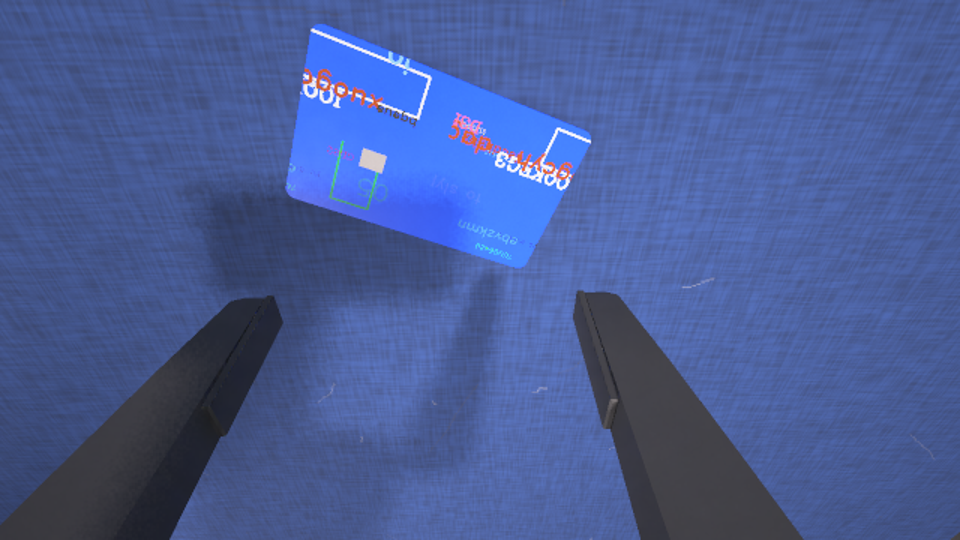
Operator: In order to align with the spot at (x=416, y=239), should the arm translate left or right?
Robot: left
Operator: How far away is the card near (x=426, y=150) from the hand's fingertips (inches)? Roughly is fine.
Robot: 3
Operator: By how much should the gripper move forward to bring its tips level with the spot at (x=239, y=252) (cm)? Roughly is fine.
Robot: 7
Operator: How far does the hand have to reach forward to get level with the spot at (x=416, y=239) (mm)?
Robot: 68
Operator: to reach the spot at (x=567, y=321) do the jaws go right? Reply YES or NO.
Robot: YES
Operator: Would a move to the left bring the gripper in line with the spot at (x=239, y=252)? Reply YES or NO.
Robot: YES
